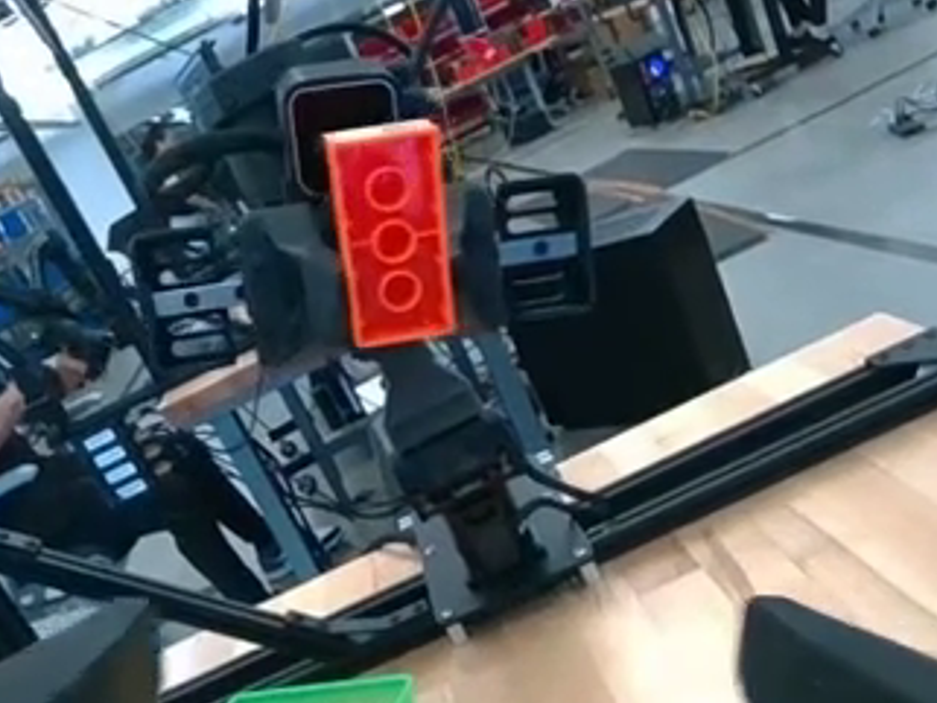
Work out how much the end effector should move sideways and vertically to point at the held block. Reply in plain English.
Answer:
Go 0.8 cm left and 2.1 cm up.
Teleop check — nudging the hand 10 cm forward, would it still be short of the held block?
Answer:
Yes.
